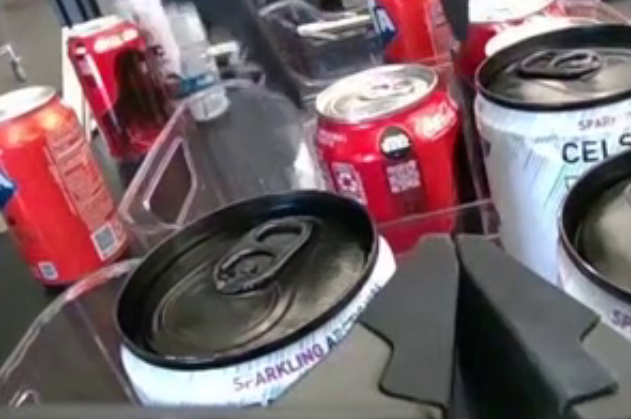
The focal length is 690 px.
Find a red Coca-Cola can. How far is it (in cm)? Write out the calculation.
Position in the image: (388, 135)
Endpoints: (331, 181), (459, 130)
Size in pixels = √((459 − 331)² + (181 − 130)²) = 138 px
Actual size ≈ 5.9 cm
Depth = focal length × actual size / size in pixels = 690 × 5.9 / 138 = 29.5 cm
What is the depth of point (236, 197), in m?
0.428
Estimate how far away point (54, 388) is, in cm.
23.3
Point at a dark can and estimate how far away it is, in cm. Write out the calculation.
Position in the image: (244, 296)
Endpoints: (132, 380), (368, 218)
Size in pixels = √((368 − 132)² + (380 − 218)²) = 286 px
Actual size ≈ 5.4 cm
Depth = focal length × actual size / size in pixels = 690 × 5.4 / 286 = 13.0 cm
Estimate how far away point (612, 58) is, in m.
0.188
